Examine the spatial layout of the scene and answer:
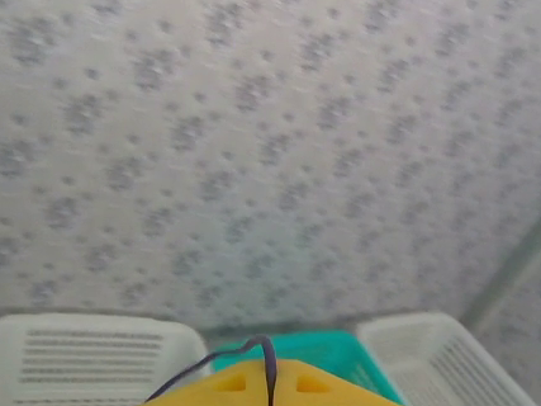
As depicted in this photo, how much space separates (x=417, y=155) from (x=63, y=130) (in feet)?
1.567

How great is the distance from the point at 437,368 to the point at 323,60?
2.135 ft

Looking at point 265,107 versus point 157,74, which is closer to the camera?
point 157,74

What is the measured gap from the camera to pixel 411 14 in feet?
1.908

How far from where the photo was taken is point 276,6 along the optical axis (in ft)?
1.702

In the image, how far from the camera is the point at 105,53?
485 millimetres

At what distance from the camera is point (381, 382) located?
2.388 ft

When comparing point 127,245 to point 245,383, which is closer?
point 245,383

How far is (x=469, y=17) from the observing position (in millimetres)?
612

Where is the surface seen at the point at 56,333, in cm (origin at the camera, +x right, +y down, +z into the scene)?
(-25.9, 15.7, 59.3)

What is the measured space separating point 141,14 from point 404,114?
36.8cm

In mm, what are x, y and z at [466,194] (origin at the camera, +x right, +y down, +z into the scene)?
(322, -14, 821)

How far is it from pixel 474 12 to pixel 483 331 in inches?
27.13

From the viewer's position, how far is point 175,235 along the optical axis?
65.4 cm

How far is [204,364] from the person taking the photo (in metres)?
0.637

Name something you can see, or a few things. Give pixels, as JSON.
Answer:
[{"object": "thin dark cable", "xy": [271, 373]}]

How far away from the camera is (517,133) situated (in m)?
0.774

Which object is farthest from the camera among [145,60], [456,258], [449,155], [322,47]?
[456,258]
